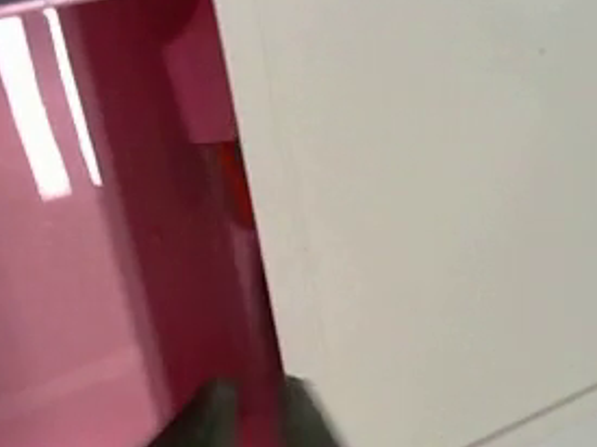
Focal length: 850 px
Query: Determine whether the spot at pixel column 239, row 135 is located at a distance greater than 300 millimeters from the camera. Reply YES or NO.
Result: NO
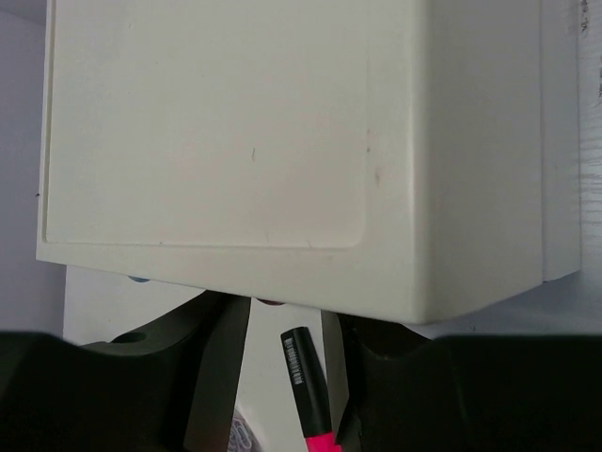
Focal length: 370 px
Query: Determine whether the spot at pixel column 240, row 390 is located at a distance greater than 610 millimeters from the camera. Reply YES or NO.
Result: NO
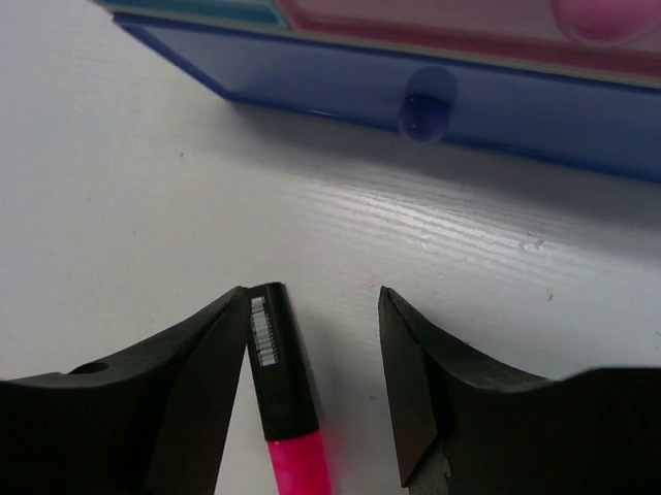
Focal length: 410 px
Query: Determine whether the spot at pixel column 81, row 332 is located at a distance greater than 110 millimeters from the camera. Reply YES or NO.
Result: YES
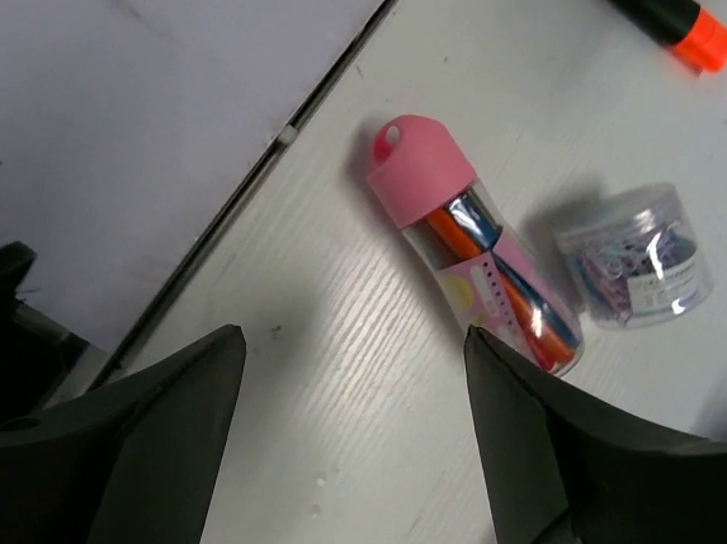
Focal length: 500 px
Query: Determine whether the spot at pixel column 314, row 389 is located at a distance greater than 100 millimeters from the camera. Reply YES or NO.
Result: YES
